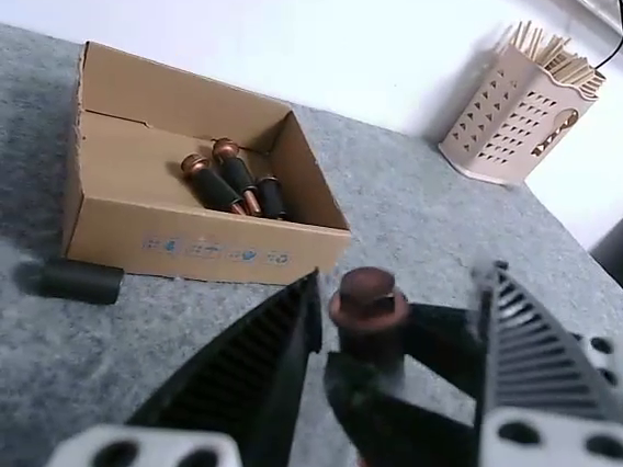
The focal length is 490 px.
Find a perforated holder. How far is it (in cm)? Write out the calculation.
Position in the image: (516, 115)
Opposite edges: (479, 179), (550, 74)
Span in pixels = √((550 − 479)² + (179 − 74)²) = 127 px
Actual span ≈ 16.3 cm
Distance from the camera = focal length × actual span / span in pixels = 490 × 16.3 / 127 = 62.9 cm
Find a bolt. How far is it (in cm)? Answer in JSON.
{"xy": [367, 299], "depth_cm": 12.9}
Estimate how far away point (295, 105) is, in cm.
55.5
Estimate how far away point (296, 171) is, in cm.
38.4
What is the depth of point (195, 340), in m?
0.26
